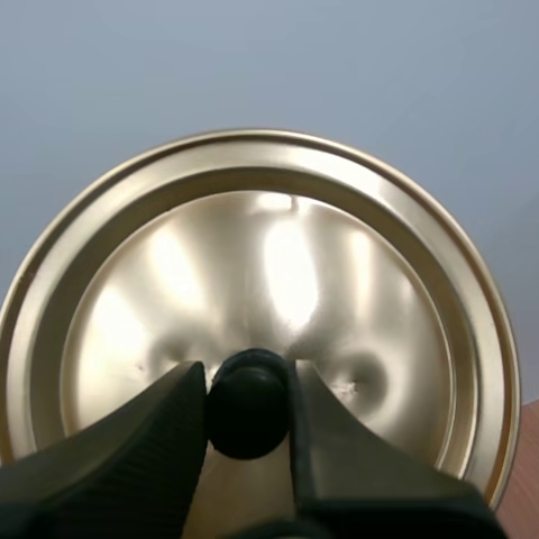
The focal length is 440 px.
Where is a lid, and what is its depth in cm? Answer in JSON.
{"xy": [222, 244], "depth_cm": 16.6}
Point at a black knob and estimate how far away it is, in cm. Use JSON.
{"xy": [247, 401], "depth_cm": 11.8}
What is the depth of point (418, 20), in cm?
28.1
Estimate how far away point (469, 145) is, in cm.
34.4
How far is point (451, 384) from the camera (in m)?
0.160
